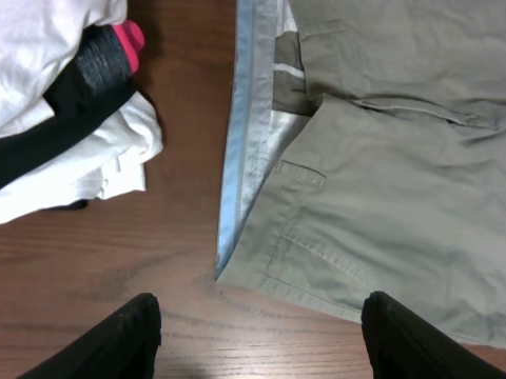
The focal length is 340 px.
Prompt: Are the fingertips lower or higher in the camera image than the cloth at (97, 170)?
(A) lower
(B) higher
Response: A

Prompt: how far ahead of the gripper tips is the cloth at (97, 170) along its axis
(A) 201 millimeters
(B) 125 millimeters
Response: A

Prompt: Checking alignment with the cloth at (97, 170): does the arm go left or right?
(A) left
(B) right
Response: A

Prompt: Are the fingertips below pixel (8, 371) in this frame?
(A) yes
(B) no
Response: B

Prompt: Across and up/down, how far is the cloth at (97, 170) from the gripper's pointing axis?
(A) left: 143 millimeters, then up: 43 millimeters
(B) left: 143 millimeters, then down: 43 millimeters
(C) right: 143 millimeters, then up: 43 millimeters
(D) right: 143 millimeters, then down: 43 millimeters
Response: B

